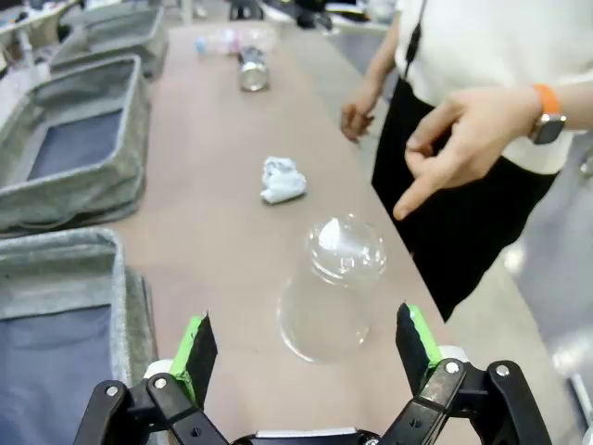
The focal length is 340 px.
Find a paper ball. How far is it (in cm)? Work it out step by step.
Position in the image: (283, 179)
Edge pixels: (282, 201), (286, 157)
Size in the image = √((286 - 282)² + (201 - 157)²) = 44 px
True size ≈ 5.1 cm
Depth = focal length · true size / size in the image = 340 · 5.1 / 44 = 39.4 cm
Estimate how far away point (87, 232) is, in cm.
25.1
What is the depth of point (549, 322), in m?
1.262
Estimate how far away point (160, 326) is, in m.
0.281
